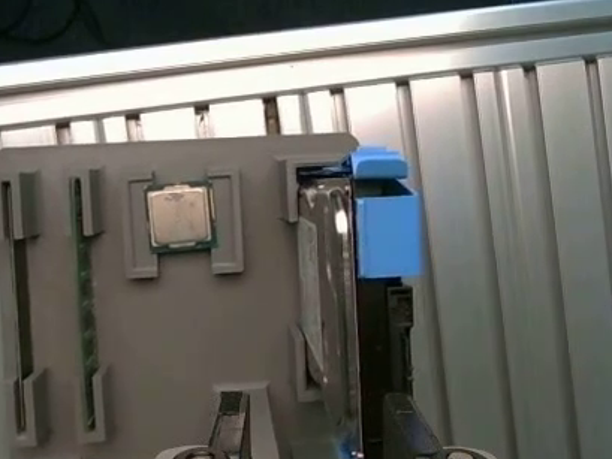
How much depth separates the edge-standing disk at (329, 260) from the spot at pixel (26, 192)?

92 millimeters

In this picture, how far from the camera is the spot at pixel (564, 93)?

363 millimeters

I want to know how far the spot at pixel (560, 223) is from the camera.

368 millimeters

When you look at this photo, can you tell me which of the two, the spot at pixel (364, 85) or the spot at pixel (373, 169), is positioned farther away from the camera that took it?

The spot at pixel (364, 85)

Report the point-to-point distance between the edge-standing disk at (329, 260) and the spot at pixel (41, 90).

215 millimeters

